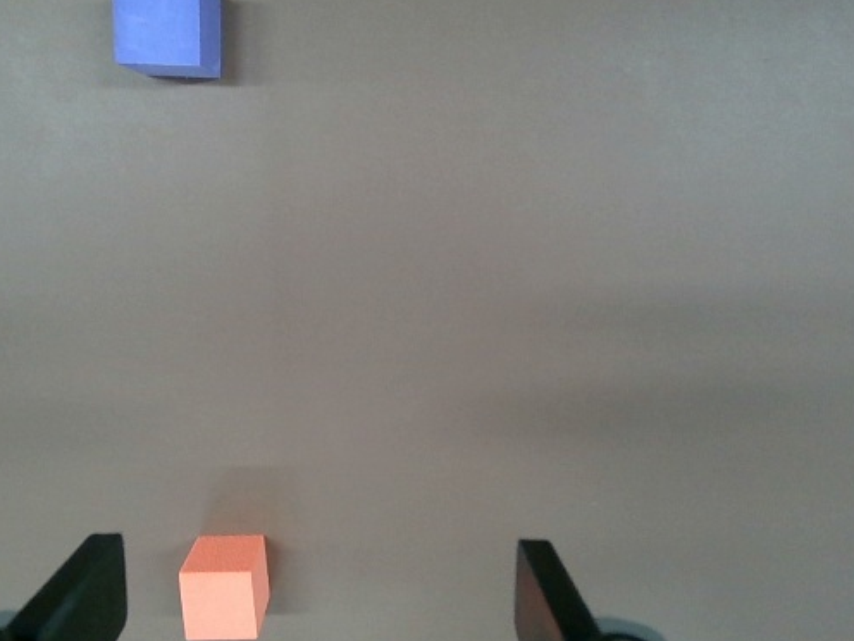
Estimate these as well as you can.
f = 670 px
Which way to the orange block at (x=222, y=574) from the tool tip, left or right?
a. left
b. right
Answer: a
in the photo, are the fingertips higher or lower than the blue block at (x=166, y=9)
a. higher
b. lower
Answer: b
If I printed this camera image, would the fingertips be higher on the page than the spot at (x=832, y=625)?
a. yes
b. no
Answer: a
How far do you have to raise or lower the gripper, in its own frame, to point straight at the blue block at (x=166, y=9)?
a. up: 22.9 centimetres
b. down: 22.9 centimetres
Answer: a
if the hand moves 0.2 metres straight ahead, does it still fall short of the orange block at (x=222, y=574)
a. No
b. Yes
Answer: b
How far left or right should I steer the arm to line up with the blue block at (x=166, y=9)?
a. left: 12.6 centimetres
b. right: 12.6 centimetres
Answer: a
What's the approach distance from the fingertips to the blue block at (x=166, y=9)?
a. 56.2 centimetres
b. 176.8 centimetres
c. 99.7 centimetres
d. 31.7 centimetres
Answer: d
